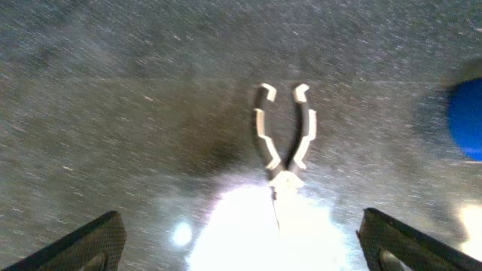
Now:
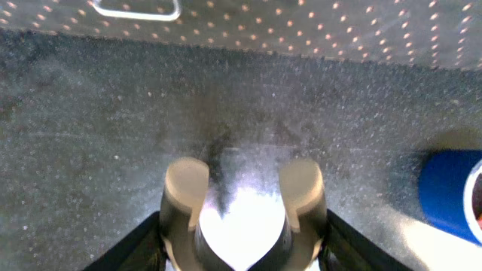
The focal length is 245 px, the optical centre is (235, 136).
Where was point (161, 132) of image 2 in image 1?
[189, 72]
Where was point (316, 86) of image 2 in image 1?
[336, 22]
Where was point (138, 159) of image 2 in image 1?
[169, 100]
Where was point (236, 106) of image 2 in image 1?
[259, 45]
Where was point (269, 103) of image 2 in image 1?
[292, 41]
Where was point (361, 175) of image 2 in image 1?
[388, 106]
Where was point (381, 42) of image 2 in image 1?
out of view
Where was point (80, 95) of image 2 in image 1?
[111, 42]
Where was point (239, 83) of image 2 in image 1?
[261, 23]
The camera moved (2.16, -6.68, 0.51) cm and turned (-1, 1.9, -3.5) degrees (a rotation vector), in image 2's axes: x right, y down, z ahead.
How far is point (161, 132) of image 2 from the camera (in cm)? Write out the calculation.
Same point in image 1: (189, 72)
Lens distortion: small
Without the rotation = (189, 72) rotated by (1, -1.9, 3.5) degrees = (184, 64)
Disparity in y = 64 - 132 = -68 px
Pixels from centre = 64 - 136 = -72 px
Depth = (focal length * move down - pixels from centre * move ahead) / disparity = (245 * (-6.68) - (-72) * 0.51) / (-68) = (-1636.6 - (-36.72)) / (-68) = -1599.88 / (-68) = 23.5 cm
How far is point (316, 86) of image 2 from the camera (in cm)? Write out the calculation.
Same point in image 1: (336, 22)
Lens distortion: small
Without the rotation = (336, 22) rotated by (1, -1.9, 3.5) degrees = (334, 24)
Disparity in y = 24 - 86 = -62 px
Pixels from centre = 24 - 136 = -112 px
Depth = (focal length * move down - pixels from centre * move ahead) / disparity = (245 * (-6.68) - (-112) * 0.51) / (-62) = (-1636.6 - (-57.12)) / (-62) = -1579.48 / (-62) = 25.5 cm
